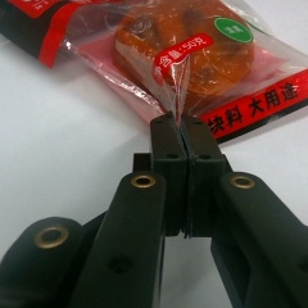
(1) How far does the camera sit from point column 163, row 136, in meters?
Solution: 0.091
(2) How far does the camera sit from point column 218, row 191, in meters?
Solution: 0.075
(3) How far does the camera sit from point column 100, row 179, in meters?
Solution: 0.109
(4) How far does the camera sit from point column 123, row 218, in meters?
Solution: 0.062
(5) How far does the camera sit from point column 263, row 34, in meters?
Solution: 0.139
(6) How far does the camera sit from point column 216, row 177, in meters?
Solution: 0.079
